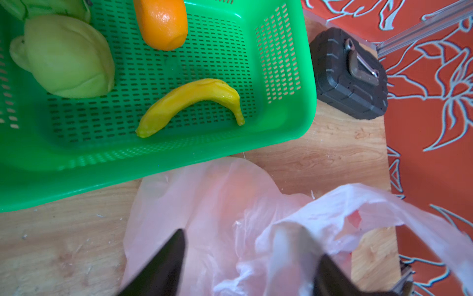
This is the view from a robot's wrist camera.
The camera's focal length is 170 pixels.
**Question:** If the banana seen at column 189, row 100 and the pale green fruit seen at column 66, row 58 traded places in a tray, with the banana seen at column 189, row 100 moving to where the pale green fruit seen at column 66, row 58 is, which way in the image would the banana seen at column 189, row 100 move, right or left? Answer in JSON.
**Answer:** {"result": "left"}

**Question:** If the true camera distance of the pale green fruit seen at column 66, row 58 were mistakenly recorded as the distance of the banana seen at column 189, row 100, would the recorded value for the banana seen at column 189, row 100 be too low or too high? Answer in JSON.
**Answer:** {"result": "too low"}

**Question:** To make the banana seen at column 189, row 100's bounding box enclose the pale green fruit seen at column 66, row 58 as well, do you extend it on the left or right side? Answer in JSON.
**Answer:** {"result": "left"}

